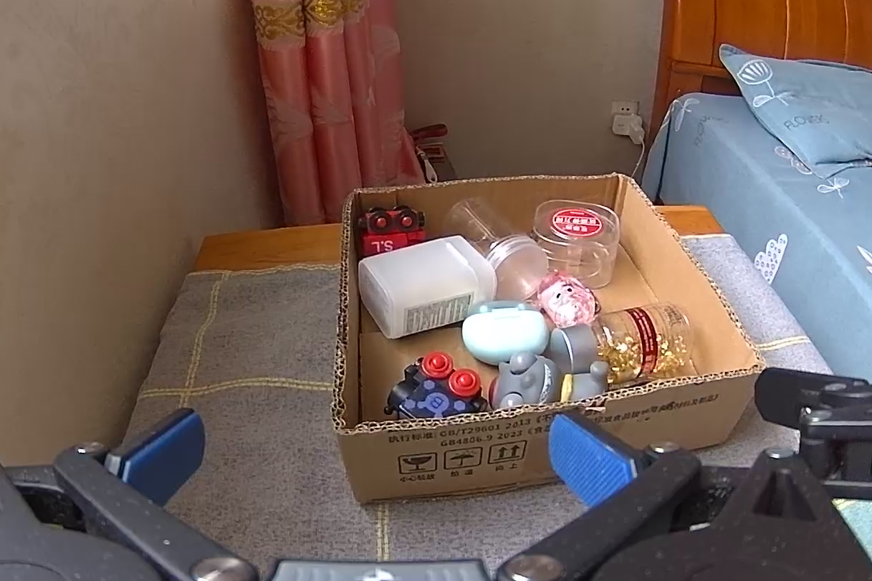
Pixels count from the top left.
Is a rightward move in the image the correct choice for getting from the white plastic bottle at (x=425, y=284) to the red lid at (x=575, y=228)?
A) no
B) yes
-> B
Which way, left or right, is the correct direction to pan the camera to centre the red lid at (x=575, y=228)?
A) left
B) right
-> B
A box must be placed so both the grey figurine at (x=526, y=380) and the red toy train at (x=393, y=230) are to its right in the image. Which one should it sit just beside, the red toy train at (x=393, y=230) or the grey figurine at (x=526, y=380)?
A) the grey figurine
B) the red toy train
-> B
